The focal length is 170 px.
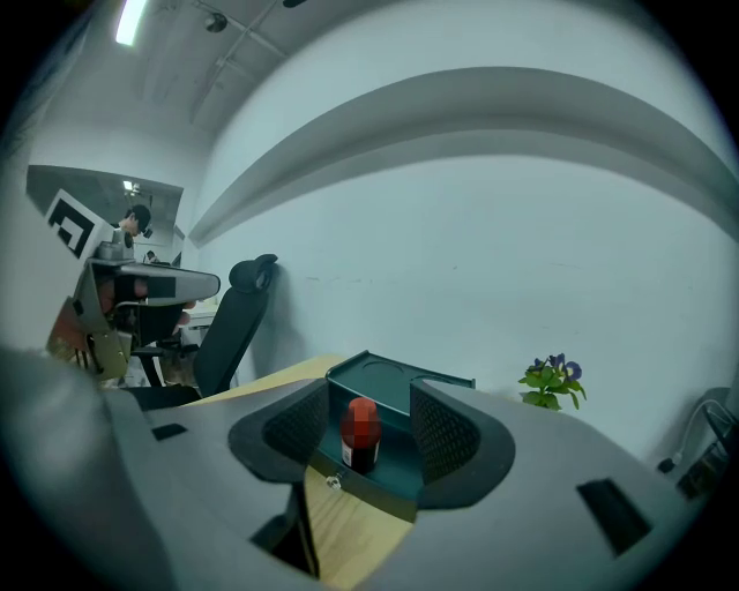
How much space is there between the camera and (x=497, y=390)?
32.9 centimetres

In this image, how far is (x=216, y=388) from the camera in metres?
0.399

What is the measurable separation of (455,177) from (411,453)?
0.585 meters

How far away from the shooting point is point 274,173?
26.44 inches

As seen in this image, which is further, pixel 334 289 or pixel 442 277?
pixel 334 289

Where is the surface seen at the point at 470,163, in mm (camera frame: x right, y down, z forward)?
(262, -339, 347)

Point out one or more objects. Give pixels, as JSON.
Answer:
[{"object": "bottle", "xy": [359, 433]}]

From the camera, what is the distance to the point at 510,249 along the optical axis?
12.57 inches

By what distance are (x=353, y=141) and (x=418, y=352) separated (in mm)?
720

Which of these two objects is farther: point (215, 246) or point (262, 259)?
point (215, 246)

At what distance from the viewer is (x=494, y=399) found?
0.070 m

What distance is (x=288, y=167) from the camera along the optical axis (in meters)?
0.641

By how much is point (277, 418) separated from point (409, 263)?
0.424 meters

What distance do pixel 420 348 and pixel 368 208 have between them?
42.4 cm

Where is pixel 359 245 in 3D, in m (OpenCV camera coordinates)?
(-0.027, -0.149, 0.508)

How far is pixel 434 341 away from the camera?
0.407m

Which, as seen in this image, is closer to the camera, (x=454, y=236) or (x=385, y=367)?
(x=385, y=367)

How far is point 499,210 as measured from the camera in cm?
32.6
